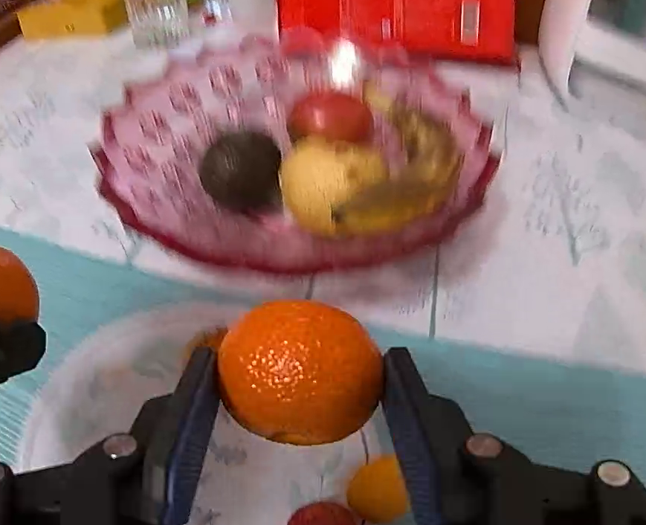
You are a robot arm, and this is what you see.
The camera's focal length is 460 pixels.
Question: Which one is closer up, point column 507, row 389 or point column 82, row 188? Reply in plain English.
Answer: It's point column 507, row 389.

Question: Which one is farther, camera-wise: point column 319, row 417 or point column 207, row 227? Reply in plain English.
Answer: That would be point column 207, row 227.

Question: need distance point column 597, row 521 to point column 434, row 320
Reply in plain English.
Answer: I get 0.223m.

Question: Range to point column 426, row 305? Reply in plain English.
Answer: Point column 426, row 305 sits about 0.288m away.

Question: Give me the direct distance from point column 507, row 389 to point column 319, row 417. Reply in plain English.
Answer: 0.190m

